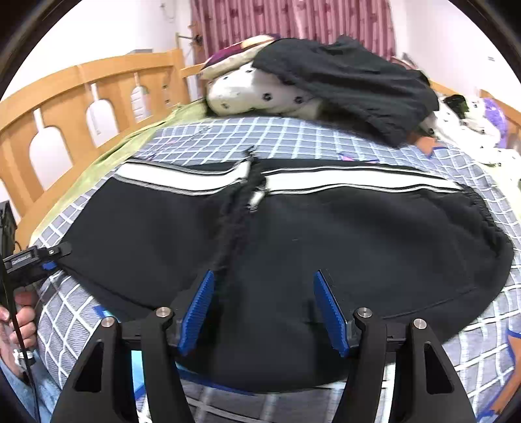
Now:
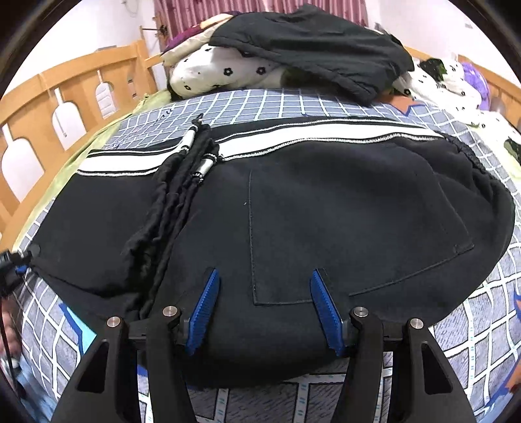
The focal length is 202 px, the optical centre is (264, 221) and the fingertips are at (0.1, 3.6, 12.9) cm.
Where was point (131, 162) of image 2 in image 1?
[176, 178]
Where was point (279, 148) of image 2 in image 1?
[321, 190]
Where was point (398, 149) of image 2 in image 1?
[422, 200]
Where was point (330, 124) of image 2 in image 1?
[365, 170]
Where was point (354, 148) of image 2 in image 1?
[385, 197]
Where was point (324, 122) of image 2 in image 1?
[360, 168]
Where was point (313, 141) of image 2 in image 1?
[350, 187]
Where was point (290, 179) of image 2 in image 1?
[329, 219]
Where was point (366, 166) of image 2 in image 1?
[393, 213]
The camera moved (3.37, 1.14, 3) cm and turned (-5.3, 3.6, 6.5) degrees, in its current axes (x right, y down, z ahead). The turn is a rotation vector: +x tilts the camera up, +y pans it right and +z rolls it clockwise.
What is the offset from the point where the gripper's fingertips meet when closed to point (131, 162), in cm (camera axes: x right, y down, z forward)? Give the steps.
In image 1: (176, 178)
Lens distortion: too large to triangulate
Depth ~ 23.1 cm
Right of the camera ~ -18.8 cm
Down from the camera ~ -8.4 cm
From the fingertips = (right, down, depth) - fingertips = (-18.8, -8.4, 23.1) - (0.1, 3.6, 12.9) = (-18.9, -12.0, 10.2) cm
Between the fingers? no
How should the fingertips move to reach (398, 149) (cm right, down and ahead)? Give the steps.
In image 1: (422, 200)
Lens distortion: too large to triangulate
Depth ~ 16.1 cm
Right of the camera ~ 13.6 cm
Down from the camera ~ -7.3 cm
From the fingertips = (right, down, depth) - fingertips = (13.6, -7.3, 16.1) - (0.1, 3.6, 12.9) = (13.5, -10.9, 3.2) cm
Between the fingers? no
